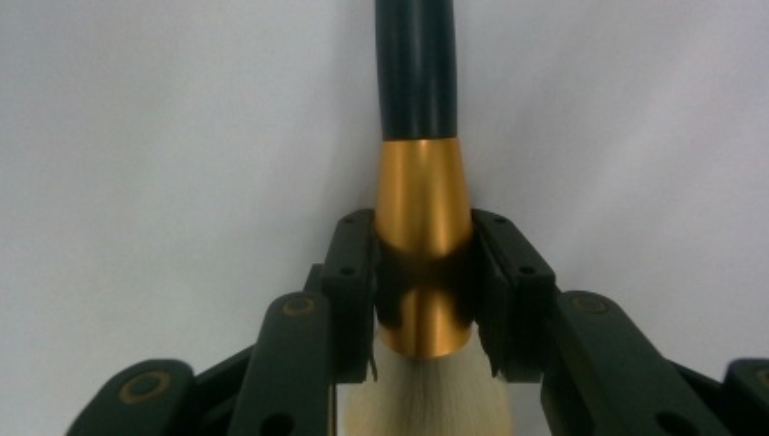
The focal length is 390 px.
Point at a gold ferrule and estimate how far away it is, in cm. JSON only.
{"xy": [423, 224], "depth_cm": 7.7}
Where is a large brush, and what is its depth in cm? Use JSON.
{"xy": [419, 189], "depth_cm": 7.6}
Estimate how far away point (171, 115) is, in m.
0.095
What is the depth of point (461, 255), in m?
0.081
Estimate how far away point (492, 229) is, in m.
0.084
